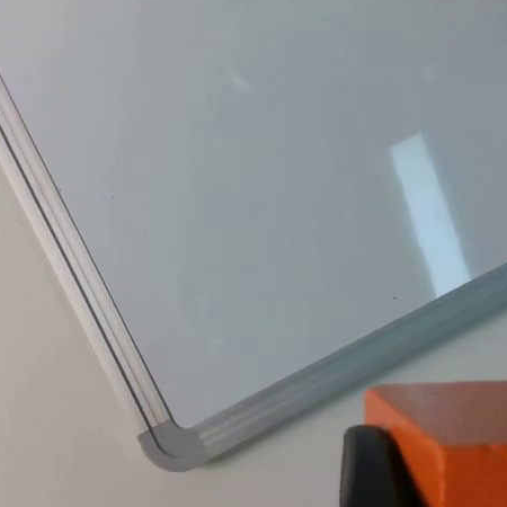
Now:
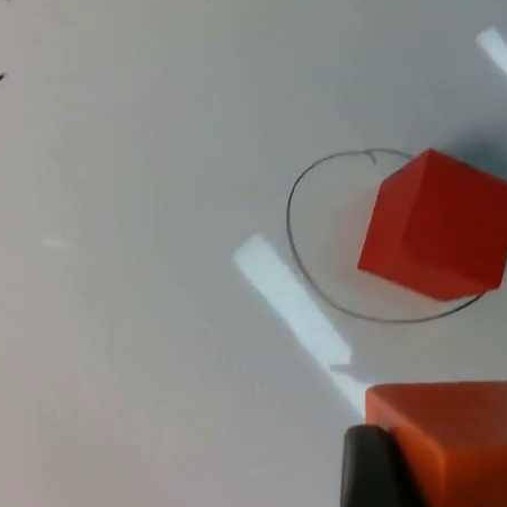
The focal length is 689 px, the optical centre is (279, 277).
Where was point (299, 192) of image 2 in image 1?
out of view
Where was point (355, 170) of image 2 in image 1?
out of view
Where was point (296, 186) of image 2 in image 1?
out of view
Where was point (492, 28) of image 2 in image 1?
out of view
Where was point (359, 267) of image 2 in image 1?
out of view
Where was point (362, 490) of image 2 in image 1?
on the gripper
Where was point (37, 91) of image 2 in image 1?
out of view
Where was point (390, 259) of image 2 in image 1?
out of view
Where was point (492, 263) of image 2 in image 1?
out of view
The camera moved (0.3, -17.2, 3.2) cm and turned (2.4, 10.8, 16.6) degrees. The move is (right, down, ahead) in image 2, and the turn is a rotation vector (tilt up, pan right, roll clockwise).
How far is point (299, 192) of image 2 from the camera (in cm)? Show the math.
Same point in image 1: out of view, so can't triangulate
Depth ~ 34.8 cm
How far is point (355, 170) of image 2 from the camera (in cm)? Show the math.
Same point in image 1: out of view, so can't triangulate
Depth ~ 35.9 cm
